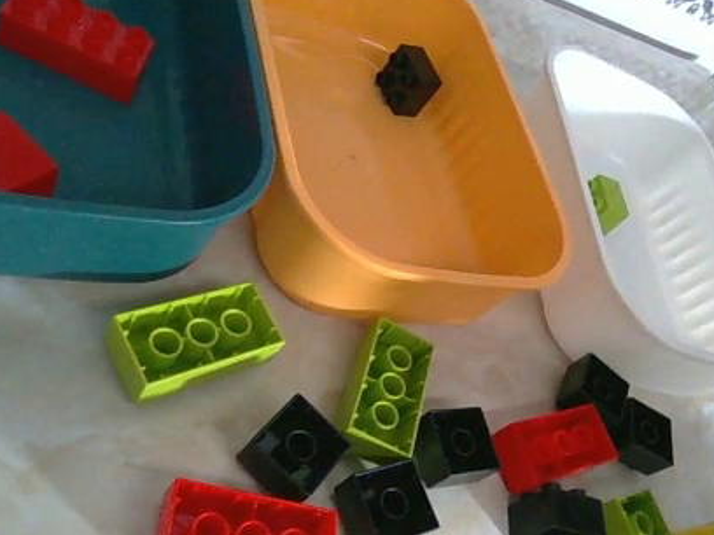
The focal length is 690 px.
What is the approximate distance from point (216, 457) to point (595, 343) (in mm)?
225

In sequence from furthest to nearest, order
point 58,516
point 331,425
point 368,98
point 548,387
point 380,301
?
1. point 368,98
2. point 548,387
3. point 380,301
4. point 331,425
5. point 58,516

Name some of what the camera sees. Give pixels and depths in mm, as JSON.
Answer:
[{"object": "dark teal tray", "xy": [49, 231], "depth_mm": 238}]

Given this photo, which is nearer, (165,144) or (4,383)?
(4,383)

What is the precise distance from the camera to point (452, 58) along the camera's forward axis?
17.87 inches

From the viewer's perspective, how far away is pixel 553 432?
0.34 m

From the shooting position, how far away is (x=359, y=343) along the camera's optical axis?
1.115 ft

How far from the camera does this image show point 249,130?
30.2 cm

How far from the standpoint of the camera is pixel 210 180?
32.7 centimetres

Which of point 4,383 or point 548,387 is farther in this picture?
point 548,387

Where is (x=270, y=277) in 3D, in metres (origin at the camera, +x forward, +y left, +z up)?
(0.330, 0.041, -0.005)

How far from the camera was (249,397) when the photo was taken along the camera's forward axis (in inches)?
11.61

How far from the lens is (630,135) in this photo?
543mm

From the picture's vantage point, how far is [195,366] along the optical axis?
0.27 m

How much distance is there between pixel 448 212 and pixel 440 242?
0.03 meters

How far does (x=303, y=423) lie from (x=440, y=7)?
29.9 centimetres

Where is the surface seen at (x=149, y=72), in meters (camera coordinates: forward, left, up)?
(0.369, 0.107, 0.101)

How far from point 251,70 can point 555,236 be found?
0.17 meters
